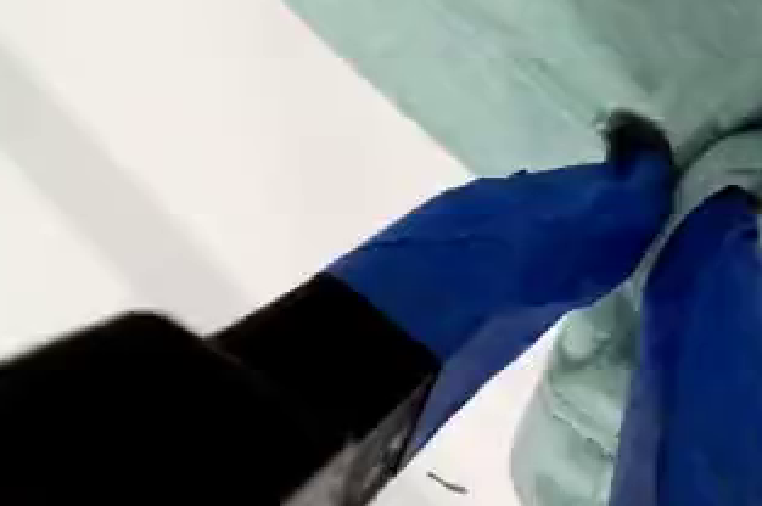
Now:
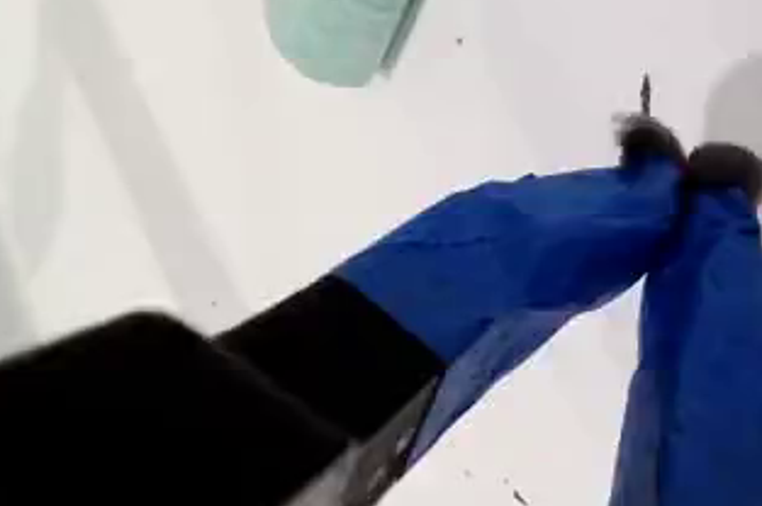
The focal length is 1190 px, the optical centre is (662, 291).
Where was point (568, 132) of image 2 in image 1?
out of view
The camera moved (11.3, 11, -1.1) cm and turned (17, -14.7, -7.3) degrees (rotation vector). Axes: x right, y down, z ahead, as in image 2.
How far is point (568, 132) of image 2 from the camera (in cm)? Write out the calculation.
In image 1: out of view, so can't triangulate
Estimated depth ≈ 23.3 cm
